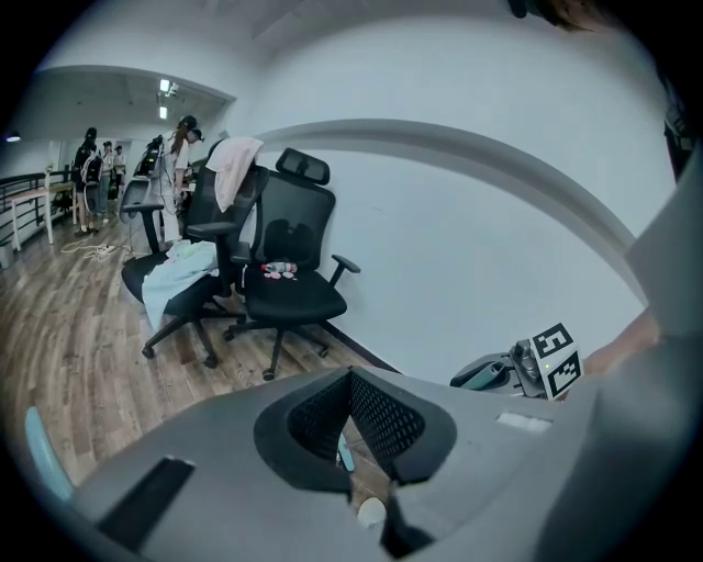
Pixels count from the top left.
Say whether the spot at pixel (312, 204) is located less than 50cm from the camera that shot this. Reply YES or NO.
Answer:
NO.
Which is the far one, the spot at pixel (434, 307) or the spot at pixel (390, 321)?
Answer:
The spot at pixel (390, 321), I'd say.
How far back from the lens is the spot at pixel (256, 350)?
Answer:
It's about 91.3cm away.
